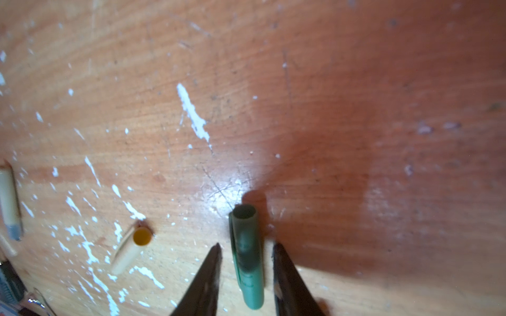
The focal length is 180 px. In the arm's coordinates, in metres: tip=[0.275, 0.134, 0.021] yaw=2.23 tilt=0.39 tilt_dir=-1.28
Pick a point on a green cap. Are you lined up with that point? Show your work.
Green cap: at (247, 260)
Going straight down, the gripper lands at: (245, 254)
Error right in the picture ≈ 0.003 m
Error up in the picture ≈ 0.002 m
Picture right, in the arm's axes = (cos(yaw), sin(yaw)) = (cos(2.23), sin(2.23)) = (-0.612, 0.790)
Picture up, in the arm's axes = (-sin(yaw), cos(yaw)) = (-0.790, -0.612)
Move = error right × picture right + error up × picture up = 0.003 × (-0.612, 0.790) + 0.002 × (-0.790, -0.612) = (-0.003, 0.001) m
New position = tip + move = (0.275, 0.134) + (-0.003, 0.001) = (0.272, 0.135) m
Distance to move = √((-0.003)² + 0.001²) = 0.003 m
Lined up (within 0.02 m)? 0.003 < 0.02, so yes
